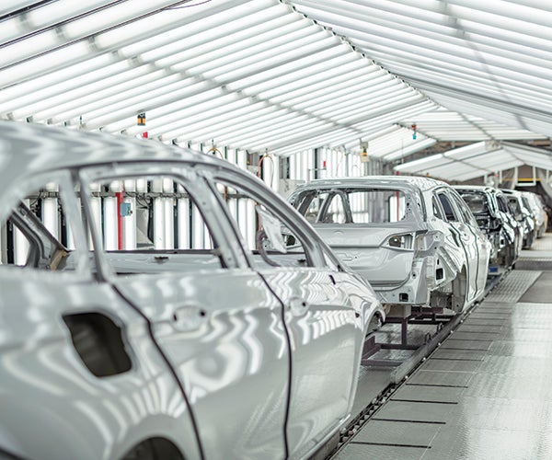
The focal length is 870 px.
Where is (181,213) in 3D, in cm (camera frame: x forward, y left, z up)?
(2027, 220, 38)

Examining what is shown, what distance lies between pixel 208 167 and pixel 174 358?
3.49 ft

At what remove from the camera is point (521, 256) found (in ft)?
77.2

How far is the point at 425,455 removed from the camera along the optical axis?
207 inches

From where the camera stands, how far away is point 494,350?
9031 millimetres

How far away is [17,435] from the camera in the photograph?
202 centimetres

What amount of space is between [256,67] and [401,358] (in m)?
8.24

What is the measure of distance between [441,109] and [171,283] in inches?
1013

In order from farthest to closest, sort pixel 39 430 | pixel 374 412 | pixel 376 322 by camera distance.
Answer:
pixel 374 412, pixel 376 322, pixel 39 430

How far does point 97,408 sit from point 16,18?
28.5 ft

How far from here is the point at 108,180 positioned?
9.88 ft

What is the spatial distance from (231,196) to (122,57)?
32.7ft

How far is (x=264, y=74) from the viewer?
1652cm

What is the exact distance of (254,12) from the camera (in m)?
12.8

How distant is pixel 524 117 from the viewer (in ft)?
67.8

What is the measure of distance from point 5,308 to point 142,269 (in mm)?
2319

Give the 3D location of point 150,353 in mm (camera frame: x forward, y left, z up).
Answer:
(2457, 356, -351)

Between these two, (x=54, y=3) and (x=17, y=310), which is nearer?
(x=17, y=310)

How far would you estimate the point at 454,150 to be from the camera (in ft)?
140

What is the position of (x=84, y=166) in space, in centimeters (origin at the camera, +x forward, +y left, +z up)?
(261, 58, 19)

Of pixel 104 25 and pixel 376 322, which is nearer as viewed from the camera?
pixel 376 322

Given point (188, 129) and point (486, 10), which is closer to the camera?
point (486, 10)

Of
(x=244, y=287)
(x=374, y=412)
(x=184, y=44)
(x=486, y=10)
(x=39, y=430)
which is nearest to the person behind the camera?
(x=39, y=430)
